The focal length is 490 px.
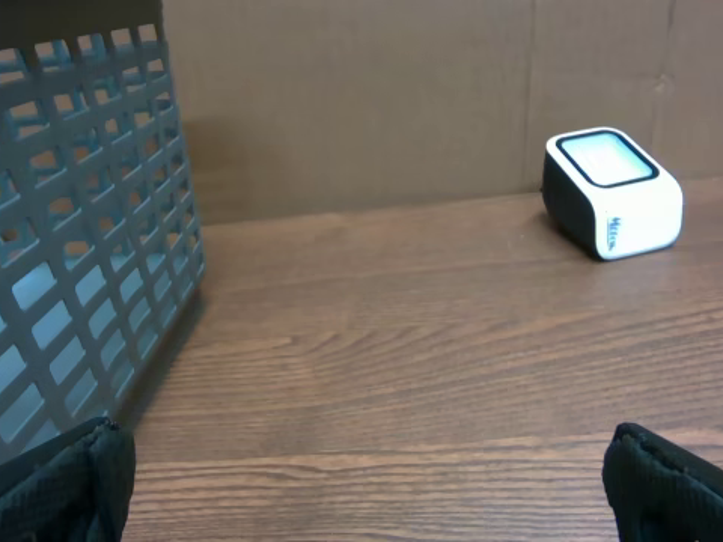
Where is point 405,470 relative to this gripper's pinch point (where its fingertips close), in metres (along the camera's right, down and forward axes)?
(0.026, 0.082, 0.189)

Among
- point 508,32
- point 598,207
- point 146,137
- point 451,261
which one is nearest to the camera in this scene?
point 146,137

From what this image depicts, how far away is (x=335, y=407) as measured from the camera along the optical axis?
13.12 inches

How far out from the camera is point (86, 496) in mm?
83

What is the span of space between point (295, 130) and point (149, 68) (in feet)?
0.797

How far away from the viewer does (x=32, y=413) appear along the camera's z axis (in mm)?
228

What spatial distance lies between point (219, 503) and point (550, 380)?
22.5 cm

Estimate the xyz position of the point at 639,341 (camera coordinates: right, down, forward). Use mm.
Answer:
(203, 51, 353)

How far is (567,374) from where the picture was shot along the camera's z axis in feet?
1.096

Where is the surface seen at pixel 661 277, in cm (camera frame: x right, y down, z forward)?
(25.9, 0.6, 41.6)

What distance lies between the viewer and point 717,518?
0.066 meters

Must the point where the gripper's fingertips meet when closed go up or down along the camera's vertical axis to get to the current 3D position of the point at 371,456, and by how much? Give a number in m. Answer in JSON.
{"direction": "down", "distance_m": 0.078}

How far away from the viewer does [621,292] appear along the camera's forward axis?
1.333ft

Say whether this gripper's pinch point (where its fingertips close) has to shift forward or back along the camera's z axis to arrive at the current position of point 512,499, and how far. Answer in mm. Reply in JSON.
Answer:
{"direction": "forward", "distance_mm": 165}

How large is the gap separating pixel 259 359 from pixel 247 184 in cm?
30.1

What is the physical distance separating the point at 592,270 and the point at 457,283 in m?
0.123

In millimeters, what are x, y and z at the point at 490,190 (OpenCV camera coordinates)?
(161, -101, 611)

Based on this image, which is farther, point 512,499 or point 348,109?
point 348,109

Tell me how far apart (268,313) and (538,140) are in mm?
376

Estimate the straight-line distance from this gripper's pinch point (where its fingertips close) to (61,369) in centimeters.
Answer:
21.6

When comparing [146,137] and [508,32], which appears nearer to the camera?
[146,137]

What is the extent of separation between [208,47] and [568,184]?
41.1cm

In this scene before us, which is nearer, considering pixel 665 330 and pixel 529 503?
pixel 529 503

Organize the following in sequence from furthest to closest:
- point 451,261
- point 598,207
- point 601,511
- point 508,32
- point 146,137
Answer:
point 508,32 > point 451,261 > point 598,207 > point 146,137 > point 601,511

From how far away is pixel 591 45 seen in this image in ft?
1.721

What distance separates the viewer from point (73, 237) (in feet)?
0.850

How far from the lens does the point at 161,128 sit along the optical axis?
36.7cm
